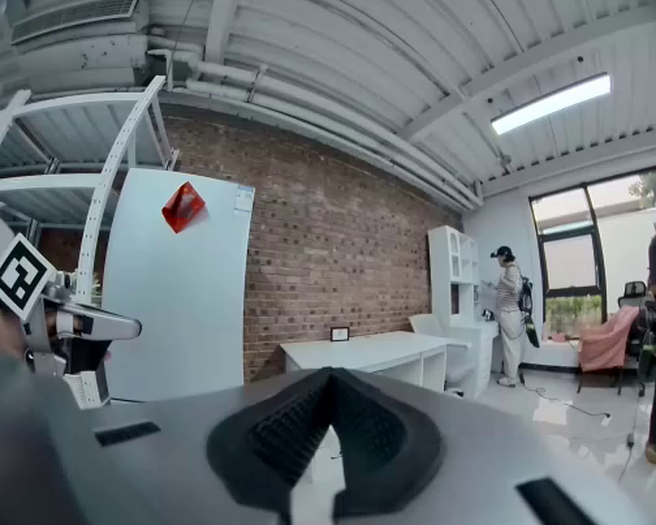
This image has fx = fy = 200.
Point 224,151 sits 1.3m from the camera.
The direct distance between point 175,239 and point 224,151 works out to 1.1m.
Weighing point 175,239 against point 263,368 for camera distance, the nearer is point 175,239.
Measured from the camera, point 366,227 is 1.9m away.
